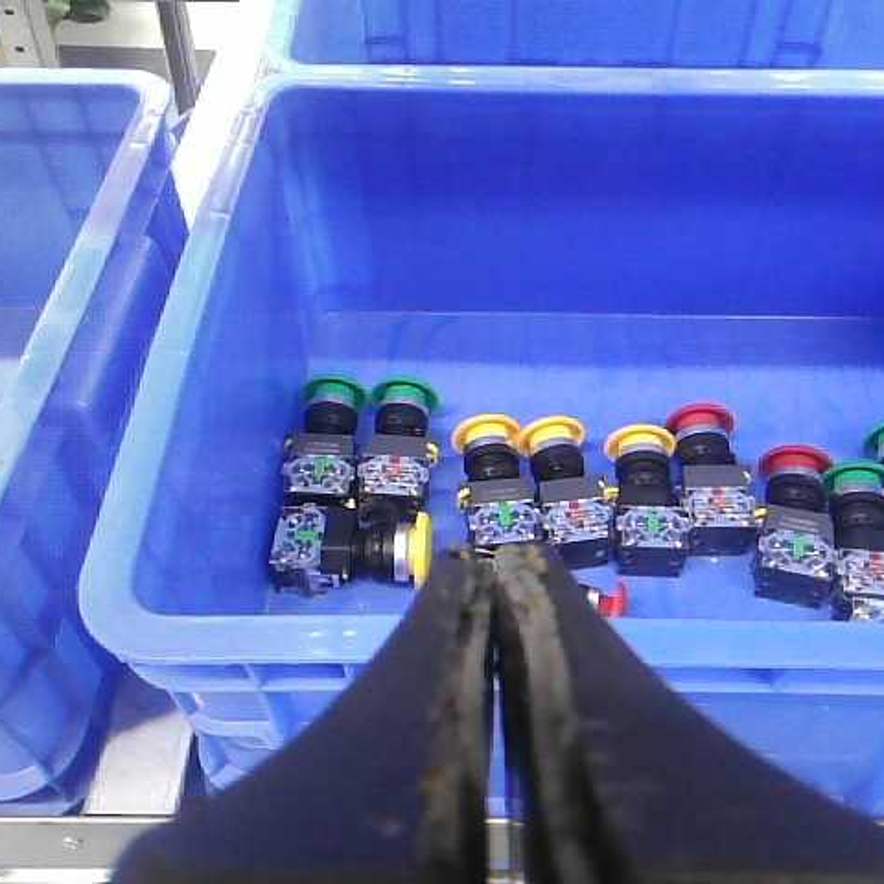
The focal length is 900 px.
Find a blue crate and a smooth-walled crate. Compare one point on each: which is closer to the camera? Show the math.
Blue crate: at (41, 221), depth ≈ 52.2 cm
Smooth-walled crate: at (851, 35), depth ≈ 70.8 cm
Depths: 52.2 < 70.8
Closer to the camera: blue crate
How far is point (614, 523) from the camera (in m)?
0.455
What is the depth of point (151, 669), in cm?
27.6
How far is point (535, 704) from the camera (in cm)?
8.2
